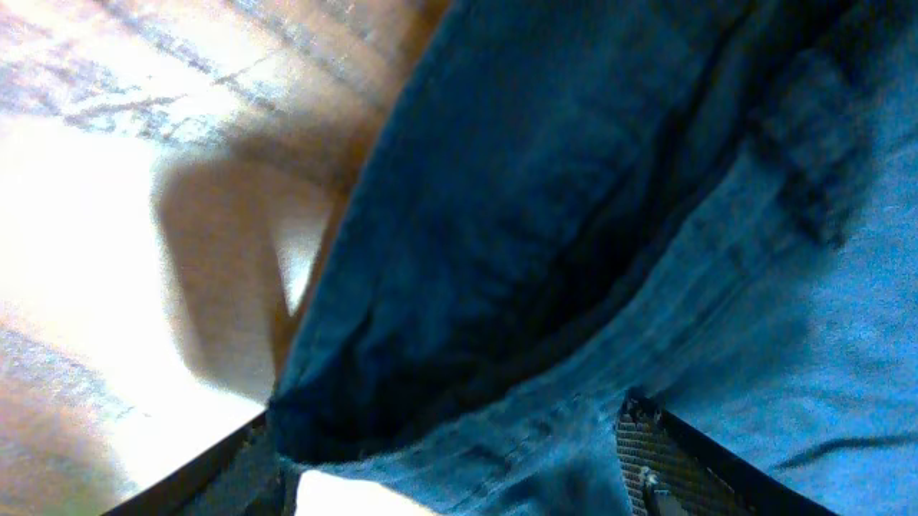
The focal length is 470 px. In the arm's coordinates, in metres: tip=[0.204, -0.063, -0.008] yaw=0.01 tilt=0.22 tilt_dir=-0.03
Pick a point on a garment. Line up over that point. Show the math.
Garment: at (620, 169)
Spot straight below the gripper: (459, 423)
Error right in the picture: about 0.028 m
Error up in the picture: about 0.052 m
Picture right, in the arm's axes = (cos(yaw), sin(yaw)) = (cos(0.01), sin(0.01)) = (1.000, 0.010)
Picture up, in the arm's axes = (-sin(yaw), cos(yaw)) = (-0.010, 1.000)
Move = error right * picture right + error up * picture up = 0.028 * (1.000, 0.010) + 0.052 * (-0.010, 1.000) = (0.027, 0.052) m
Goal = tip + move = (0.204, -0.063) + (0.027, 0.052) = (0.231, -0.011) m
Distance to move = sqrt(0.027^2 + 0.052^2) = 0.059 m
Lined up to begin with (within 0.02 m)? 0.059 >= 0.02, so no
